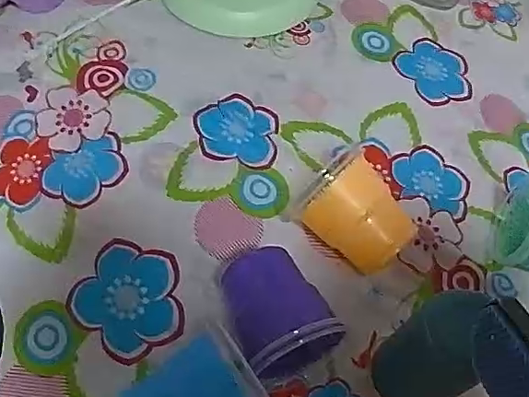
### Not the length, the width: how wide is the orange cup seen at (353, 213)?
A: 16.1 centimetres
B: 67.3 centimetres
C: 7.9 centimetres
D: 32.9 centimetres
C

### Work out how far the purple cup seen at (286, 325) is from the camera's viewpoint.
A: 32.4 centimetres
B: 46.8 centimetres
A

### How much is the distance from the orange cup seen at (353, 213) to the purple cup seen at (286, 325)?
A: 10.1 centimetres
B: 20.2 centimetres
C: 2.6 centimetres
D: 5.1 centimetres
A

